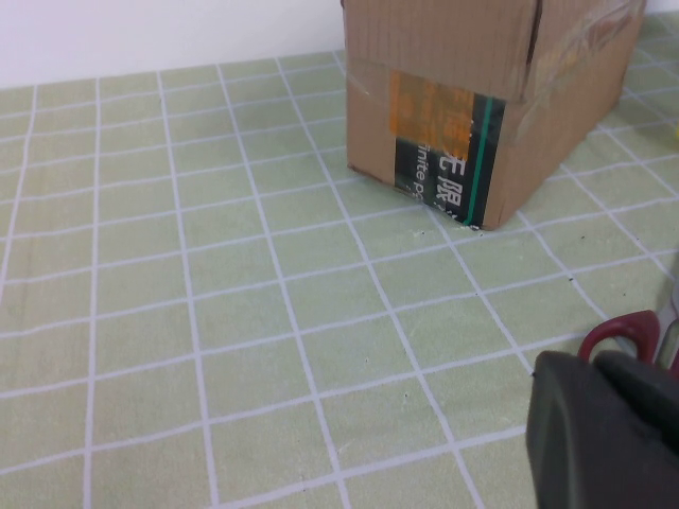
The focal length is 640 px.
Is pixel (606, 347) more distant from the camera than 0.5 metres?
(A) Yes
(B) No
(B)
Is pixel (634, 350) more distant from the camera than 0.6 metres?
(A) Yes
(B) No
(B)
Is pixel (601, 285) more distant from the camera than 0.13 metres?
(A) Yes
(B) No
(A)
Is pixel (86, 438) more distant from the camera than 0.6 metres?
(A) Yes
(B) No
(B)
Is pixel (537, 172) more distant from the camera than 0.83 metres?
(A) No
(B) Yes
(A)
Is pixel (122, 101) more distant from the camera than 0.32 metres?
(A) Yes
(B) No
(A)
